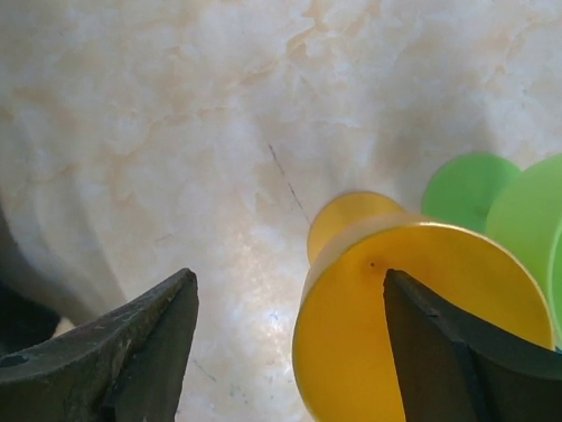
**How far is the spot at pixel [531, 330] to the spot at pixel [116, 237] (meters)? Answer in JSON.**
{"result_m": 0.261}

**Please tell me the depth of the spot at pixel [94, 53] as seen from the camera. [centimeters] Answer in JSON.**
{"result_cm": 29.5}

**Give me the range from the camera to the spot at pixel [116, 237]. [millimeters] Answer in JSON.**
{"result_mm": 310}

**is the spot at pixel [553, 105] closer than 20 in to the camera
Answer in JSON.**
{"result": true}

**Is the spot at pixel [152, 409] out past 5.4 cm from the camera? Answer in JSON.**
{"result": true}

